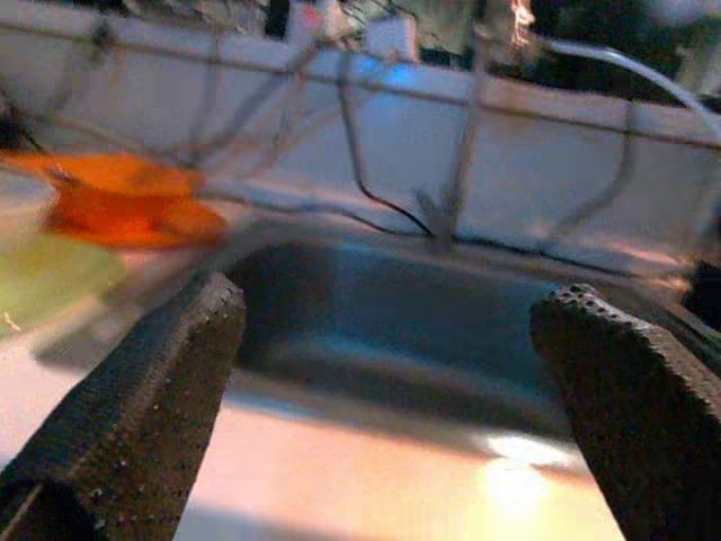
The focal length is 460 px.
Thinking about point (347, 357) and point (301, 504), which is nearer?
point (301, 504)

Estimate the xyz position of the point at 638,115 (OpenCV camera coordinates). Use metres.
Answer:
(0.346, -0.188, 0.560)

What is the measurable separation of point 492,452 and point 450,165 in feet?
1.48

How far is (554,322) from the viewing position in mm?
92

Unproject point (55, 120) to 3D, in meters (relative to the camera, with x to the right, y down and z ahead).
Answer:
(-0.459, -0.220, 0.674)

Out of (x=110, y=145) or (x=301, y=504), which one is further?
(x=110, y=145)

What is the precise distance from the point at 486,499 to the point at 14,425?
22.2 cm

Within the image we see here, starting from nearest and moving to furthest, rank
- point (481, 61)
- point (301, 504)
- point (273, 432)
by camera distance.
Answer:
1. point (301, 504)
2. point (273, 432)
3. point (481, 61)

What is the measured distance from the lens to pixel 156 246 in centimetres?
44.8

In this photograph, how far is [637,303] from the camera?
53.5 cm

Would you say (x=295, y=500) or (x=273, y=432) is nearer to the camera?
(x=295, y=500)

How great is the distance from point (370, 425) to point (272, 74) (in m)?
0.52

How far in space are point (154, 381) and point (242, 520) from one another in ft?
0.49

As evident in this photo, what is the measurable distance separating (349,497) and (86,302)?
0.757 feet

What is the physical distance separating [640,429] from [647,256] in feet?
2.20

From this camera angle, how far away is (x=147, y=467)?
6.0cm

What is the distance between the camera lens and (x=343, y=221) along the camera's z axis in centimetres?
65.8

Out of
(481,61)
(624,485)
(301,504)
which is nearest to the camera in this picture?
(624,485)

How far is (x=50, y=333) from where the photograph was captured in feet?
0.92

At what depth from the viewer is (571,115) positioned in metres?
0.57

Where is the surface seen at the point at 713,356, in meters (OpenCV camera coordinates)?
(0.330, 0.085, 0.420)

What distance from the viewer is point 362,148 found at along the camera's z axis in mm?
628

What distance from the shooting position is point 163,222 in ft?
1.64
